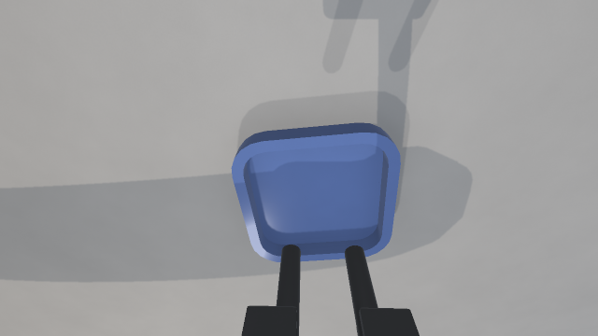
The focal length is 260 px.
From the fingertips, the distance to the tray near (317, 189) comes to 2.4 in.
